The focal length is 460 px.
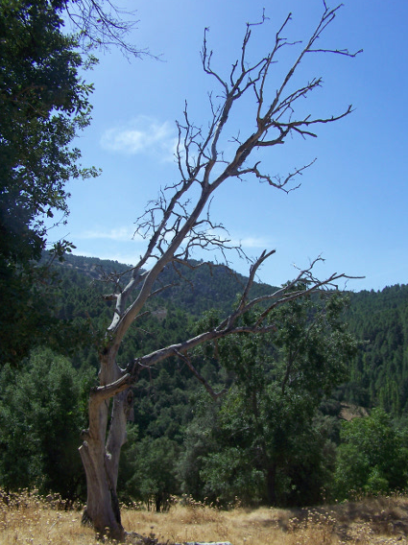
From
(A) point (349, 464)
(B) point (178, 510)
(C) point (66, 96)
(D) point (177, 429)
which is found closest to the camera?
(C) point (66, 96)

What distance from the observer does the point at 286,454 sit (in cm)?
1672

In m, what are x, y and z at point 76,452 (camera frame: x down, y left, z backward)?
(7.65, 5.42, -19.32)

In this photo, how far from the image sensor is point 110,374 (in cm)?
924

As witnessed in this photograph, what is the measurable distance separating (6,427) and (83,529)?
468 inches

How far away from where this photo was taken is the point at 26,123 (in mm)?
6838

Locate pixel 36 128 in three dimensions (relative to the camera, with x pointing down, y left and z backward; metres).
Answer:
(-2.25, 2.62, -7.23)

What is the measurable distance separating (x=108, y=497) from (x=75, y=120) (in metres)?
7.33

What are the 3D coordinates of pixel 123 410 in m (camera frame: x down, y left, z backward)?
(2.85, 1.67, -9.42)

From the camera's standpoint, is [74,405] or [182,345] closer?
[182,345]

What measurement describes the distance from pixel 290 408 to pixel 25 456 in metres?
11.1

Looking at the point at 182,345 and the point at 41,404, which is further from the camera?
the point at 41,404

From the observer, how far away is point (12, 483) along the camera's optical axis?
17904 mm

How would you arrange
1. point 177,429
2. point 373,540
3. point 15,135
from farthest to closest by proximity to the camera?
point 177,429 > point 373,540 > point 15,135

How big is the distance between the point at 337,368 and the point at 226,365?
160 inches

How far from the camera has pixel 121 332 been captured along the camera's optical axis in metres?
9.45

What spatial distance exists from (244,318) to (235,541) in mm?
7925

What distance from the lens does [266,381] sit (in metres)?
17.3

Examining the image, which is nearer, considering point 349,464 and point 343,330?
point 343,330

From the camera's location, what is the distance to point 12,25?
6644 mm

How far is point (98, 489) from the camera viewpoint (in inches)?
350

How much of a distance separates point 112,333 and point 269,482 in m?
11.7

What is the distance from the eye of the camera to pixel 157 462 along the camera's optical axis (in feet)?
114
